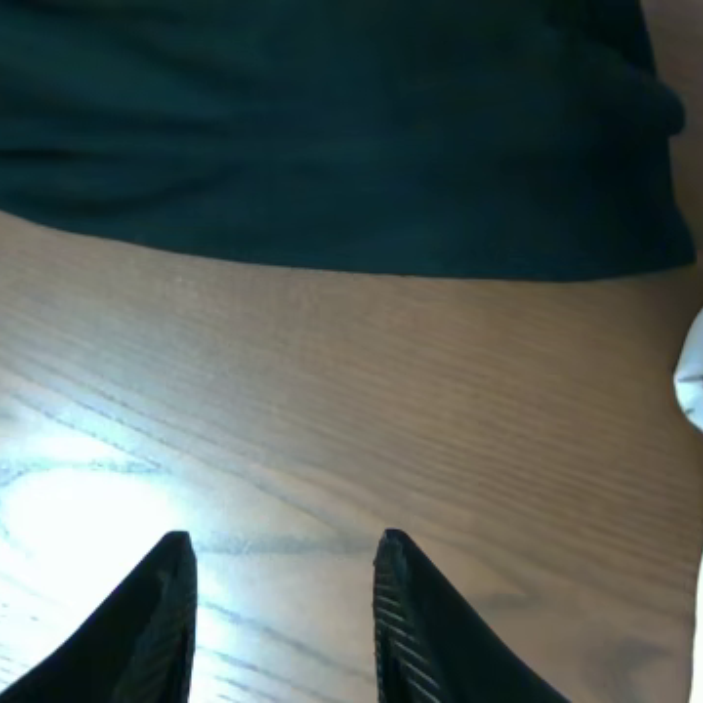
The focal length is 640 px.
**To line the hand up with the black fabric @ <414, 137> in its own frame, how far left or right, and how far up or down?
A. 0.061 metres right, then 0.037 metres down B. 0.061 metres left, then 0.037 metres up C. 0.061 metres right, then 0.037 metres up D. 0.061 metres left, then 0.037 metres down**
C.

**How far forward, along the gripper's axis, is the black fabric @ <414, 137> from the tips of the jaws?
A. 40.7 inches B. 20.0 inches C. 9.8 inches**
C.

